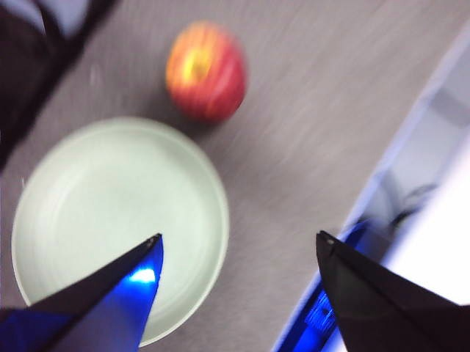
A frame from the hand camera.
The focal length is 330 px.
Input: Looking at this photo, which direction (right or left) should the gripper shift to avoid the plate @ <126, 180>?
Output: right
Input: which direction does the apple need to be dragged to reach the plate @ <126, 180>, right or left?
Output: left
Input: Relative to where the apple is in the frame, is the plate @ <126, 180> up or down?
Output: down
